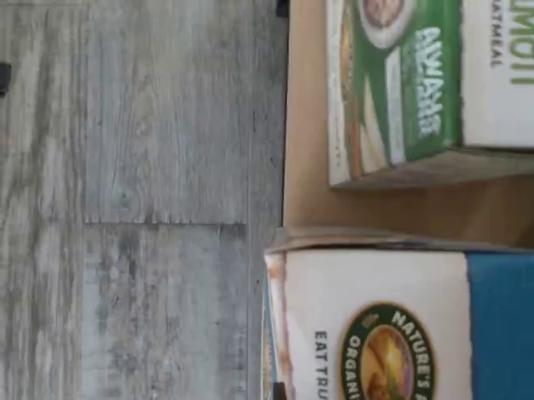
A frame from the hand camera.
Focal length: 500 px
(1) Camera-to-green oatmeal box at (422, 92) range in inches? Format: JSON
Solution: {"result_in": 5.6}
